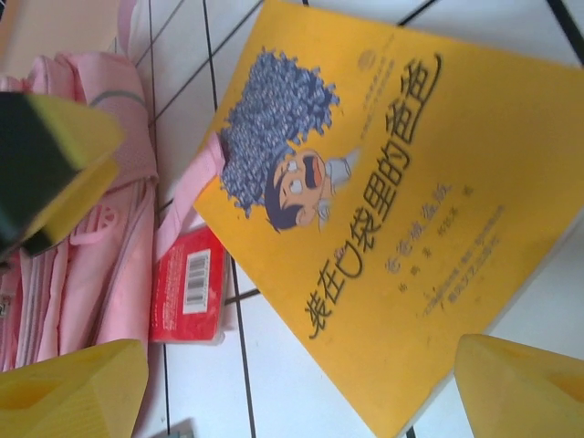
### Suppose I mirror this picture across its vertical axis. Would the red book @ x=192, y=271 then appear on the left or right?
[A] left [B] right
B

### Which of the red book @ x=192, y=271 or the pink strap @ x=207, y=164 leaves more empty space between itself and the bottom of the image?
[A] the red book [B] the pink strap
B

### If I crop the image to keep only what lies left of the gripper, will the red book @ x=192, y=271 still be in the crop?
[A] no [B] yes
B

